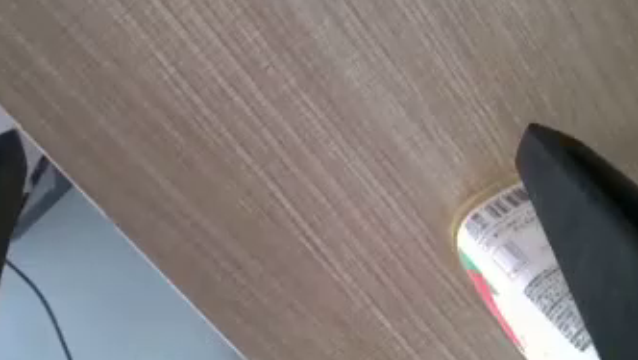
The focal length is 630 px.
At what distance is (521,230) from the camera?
9.81 inches

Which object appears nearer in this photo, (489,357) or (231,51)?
(231,51)

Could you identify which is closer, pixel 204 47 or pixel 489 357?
pixel 204 47

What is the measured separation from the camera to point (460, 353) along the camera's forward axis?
308mm

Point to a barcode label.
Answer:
(544,301)

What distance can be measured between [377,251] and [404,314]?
0.035m

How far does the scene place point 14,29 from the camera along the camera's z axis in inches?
9.18

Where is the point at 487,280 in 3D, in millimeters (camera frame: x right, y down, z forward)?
(62, 38, 251)

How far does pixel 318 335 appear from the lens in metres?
0.294

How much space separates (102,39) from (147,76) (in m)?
0.022

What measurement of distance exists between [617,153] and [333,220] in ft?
0.400

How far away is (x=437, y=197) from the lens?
280mm

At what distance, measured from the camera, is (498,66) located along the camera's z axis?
26.8cm

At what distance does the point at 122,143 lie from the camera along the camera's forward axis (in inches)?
9.94

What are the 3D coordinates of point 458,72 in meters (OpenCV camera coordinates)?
(0.055, -0.043, 0.267)

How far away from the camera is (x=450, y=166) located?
27.7cm

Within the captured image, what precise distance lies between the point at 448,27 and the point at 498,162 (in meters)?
0.061
